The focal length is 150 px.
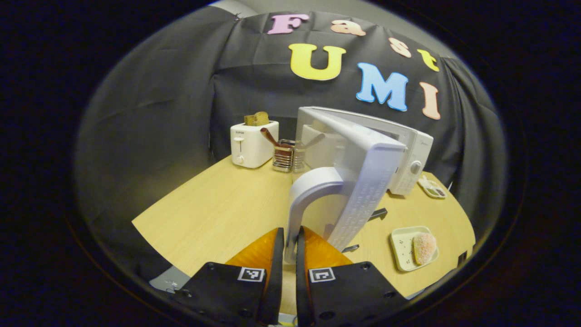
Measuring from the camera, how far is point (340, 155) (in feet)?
0.377

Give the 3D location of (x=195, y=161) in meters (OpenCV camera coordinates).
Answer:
(-0.585, -0.041, 0.755)

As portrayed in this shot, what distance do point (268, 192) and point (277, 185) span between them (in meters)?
0.049

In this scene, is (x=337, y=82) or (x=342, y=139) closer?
(x=342, y=139)

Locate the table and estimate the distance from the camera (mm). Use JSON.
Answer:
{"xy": [218, 213], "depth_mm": 306}

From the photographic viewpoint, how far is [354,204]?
0.325 feet

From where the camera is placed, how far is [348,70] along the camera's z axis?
0.625 meters

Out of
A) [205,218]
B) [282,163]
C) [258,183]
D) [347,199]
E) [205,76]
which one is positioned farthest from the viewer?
[205,76]

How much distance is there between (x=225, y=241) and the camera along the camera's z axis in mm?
237

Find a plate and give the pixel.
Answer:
(401, 247)

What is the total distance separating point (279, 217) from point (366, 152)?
29.5 centimetres

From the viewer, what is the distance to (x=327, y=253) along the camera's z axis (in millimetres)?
92

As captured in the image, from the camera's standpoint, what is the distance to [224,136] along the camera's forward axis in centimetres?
86.6

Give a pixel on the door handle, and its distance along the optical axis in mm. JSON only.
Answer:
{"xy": [308, 190], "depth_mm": 103}

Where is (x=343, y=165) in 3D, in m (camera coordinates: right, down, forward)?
(0.041, -0.001, 0.108)

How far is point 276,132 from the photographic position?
621 millimetres

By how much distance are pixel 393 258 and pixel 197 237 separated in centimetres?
43.1

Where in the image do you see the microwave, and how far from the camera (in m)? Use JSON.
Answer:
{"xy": [399, 150], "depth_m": 0.080}

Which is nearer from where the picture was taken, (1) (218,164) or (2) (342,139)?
(2) (342,139)

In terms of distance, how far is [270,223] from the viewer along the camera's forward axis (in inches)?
11.96

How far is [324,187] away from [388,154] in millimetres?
54
